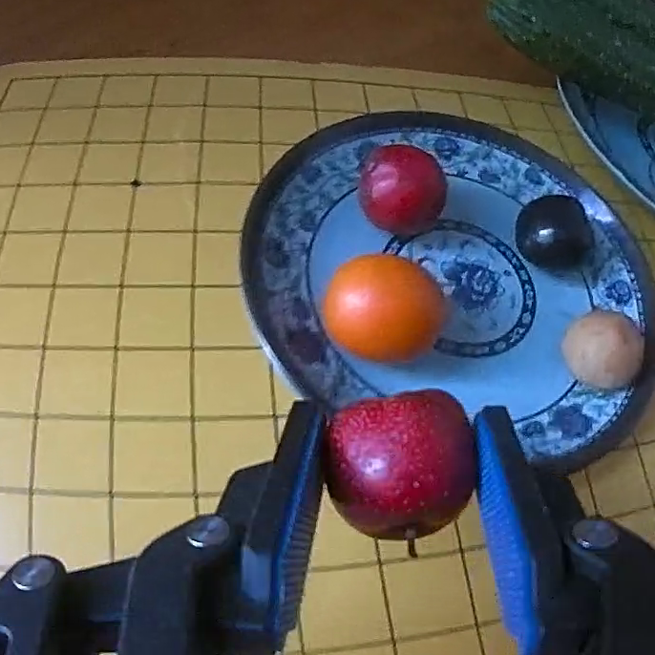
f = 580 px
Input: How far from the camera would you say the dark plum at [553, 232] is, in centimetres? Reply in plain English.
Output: The dark plum at [553, 232] lies at roughly 20 centimetres from the camera.
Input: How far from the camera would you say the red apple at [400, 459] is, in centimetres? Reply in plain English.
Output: The red apple at [400, 459] lies at roughly 10 centimetres from the camera.
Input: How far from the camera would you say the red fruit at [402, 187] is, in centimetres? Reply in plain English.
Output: The red fruit at [402, 187] lies at roughly 19 centimetres from the camera.
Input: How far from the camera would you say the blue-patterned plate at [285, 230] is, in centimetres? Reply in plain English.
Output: The blue-patterned plate at [285, 230] lies at roughly 19 centimetres from the camera.
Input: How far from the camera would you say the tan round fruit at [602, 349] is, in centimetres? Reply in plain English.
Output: The tan round fruit at [602, 349] lies at roughly 17 centimetres from the camera.
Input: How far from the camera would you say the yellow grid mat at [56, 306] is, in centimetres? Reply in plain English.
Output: The yellow grid mat at [56, 306] lies at roughly 16 centimetres from the camera.
